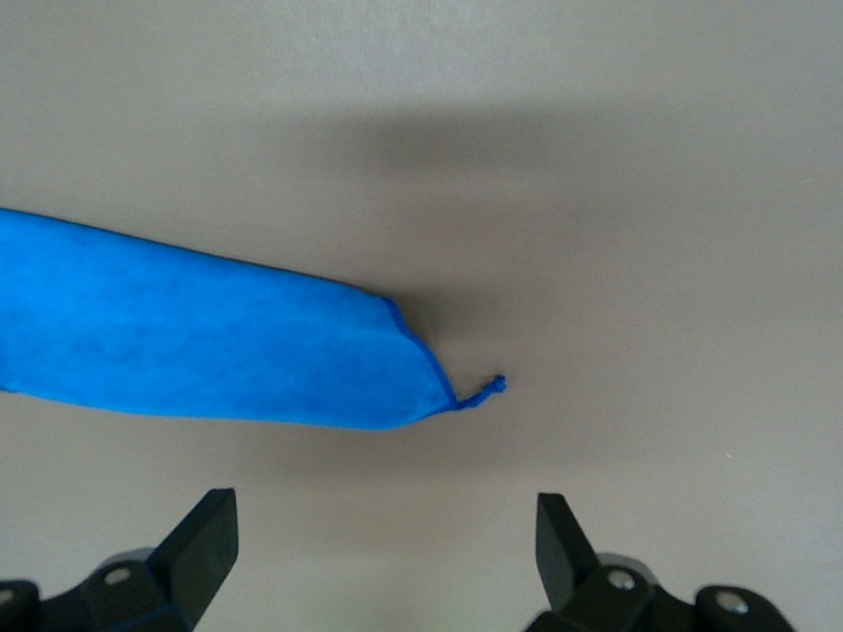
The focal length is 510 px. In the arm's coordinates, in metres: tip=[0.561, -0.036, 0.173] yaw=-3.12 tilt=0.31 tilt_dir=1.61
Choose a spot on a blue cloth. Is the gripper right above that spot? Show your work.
Blue cloth: pixel (124, 323)
Spot straight below the gripper: (402, 297)
Gap right in the image ≈ -0.175 m
Gap up in the image ≈ -0.010 m
Image right, in the arm's axes = (cos(yaw), sin(yaw)) = (cos(-3.12), sin(-3.12)) = (-1.000, -0.022)
Image up, in the arm's axes = (-sin(yaw), cos(yaw)) = (0.022, -1.000)
Move = gap right × image right + gap up × image up = -0.175 × (-1.000, -0.022) + (-0.010) × (0.022, -1.000) = (0.175, 0.014) m
New position = tip + move = (0.561, -0.036) + (0.175, 0.014) = (0.736, -0.022) m
Length of the move = √(0.175² + 0.014²) = 0.176 m
Lined up (within 0.02 m)? 0.176 ≥ 0.02, so no
